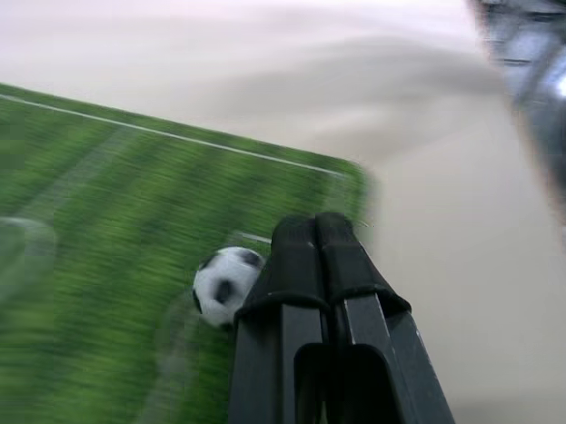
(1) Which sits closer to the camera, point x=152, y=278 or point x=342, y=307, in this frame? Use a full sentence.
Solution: Weighing point x=152, y=278 against point x=342, y=307 for camera distance, the nearer is point x=342, y=307.
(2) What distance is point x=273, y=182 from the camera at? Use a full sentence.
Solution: In this image, the depth of point x=273, y=182 is roughly 155mm.
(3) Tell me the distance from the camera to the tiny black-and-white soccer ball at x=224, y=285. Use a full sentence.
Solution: The distance from the camera to the tiny black-and-white soccer ball at x=224, y=285 comes out to 91mm.
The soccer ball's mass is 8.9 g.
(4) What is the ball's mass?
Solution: The ball's mass is 8.9 g.
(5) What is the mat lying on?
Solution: a pale, smooth surface
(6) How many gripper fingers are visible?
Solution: There are two gripper fingers visible.
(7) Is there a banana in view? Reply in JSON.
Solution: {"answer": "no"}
